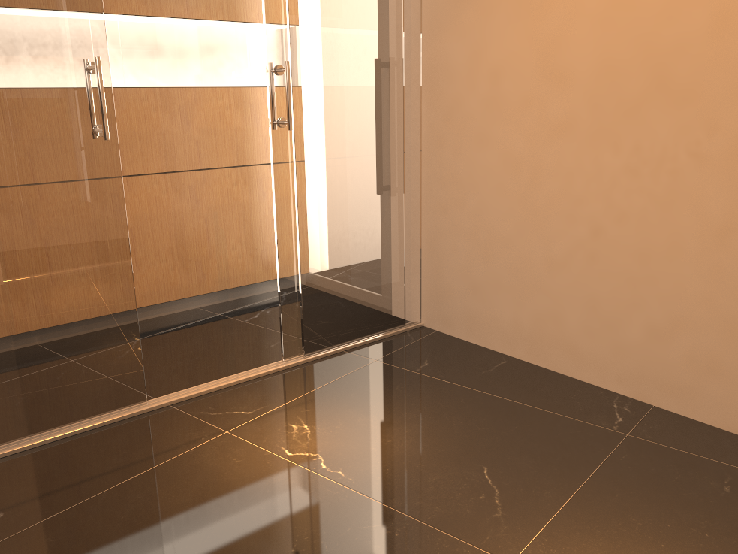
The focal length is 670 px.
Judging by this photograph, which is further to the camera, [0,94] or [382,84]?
[382,84]

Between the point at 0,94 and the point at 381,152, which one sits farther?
the point at 381,152

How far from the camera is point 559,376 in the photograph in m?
3.32

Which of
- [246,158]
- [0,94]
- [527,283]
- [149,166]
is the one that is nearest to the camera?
[0,94]

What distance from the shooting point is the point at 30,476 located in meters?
2.51

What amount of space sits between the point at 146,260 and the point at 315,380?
1.55 meters

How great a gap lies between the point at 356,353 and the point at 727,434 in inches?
71.4

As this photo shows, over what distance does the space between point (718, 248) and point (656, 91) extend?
0.68m

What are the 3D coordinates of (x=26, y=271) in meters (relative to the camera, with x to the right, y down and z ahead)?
(-1.35, -0.02, 2.62)

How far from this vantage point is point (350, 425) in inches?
113

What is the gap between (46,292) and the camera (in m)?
2.68

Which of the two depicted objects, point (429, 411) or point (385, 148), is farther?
point (385, 148)

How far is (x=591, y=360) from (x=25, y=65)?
2.74 meters

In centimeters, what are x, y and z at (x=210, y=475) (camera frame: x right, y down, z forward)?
(-59, 74, 250)

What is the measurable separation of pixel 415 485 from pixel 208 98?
2.90 m

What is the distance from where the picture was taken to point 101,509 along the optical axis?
230cm

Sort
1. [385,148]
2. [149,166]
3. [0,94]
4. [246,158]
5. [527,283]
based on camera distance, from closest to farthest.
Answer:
[0,94] < [527,283] < [385,148] < [149,166] < [246,158]

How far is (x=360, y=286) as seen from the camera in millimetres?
3718

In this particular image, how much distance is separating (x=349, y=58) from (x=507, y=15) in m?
0.80

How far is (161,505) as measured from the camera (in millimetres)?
2320

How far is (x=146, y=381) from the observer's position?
335 cm

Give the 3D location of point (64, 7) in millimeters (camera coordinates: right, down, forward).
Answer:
(-1161, -1029, 2531)

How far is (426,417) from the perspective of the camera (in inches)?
115
